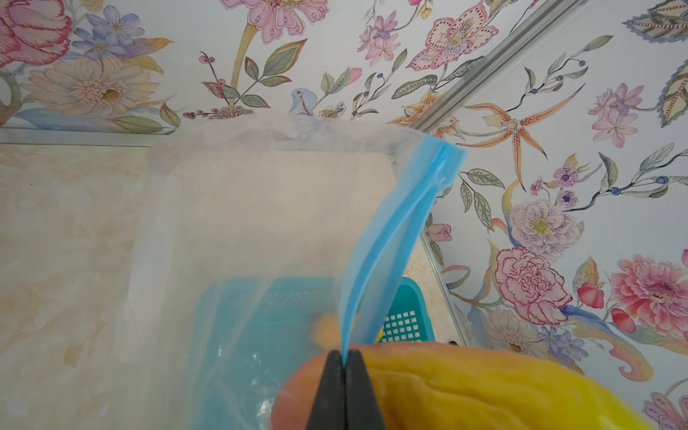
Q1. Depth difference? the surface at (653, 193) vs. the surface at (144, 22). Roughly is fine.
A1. 0.15 m

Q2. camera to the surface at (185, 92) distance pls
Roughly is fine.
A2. 0.44 m

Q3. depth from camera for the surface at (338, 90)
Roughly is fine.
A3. 0.56 m

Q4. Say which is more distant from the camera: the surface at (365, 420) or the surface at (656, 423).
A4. the surface at (656, 423)

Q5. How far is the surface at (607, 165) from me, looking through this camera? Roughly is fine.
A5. 0.51 m

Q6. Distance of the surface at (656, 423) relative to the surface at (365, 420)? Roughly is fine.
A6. 0.73 m

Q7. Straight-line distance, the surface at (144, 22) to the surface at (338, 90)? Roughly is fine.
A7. 0.31 m

